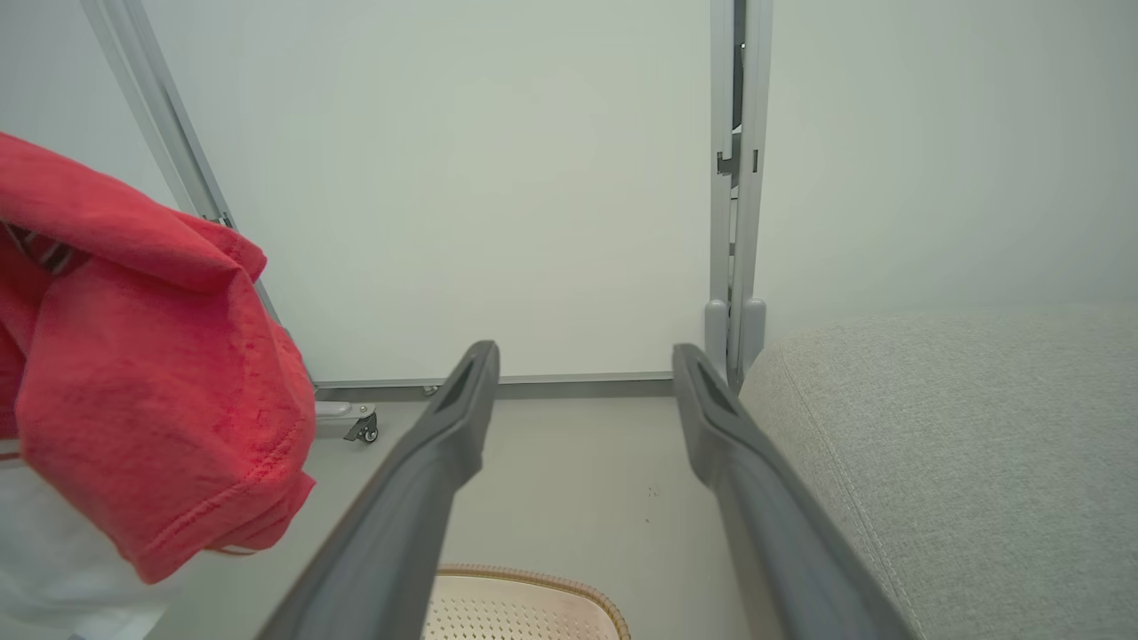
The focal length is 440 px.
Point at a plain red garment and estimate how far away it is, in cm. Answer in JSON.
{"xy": [156, 389], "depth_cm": 16.0}
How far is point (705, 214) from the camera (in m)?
0.754
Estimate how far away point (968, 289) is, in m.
0.737
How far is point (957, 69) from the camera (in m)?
0.602
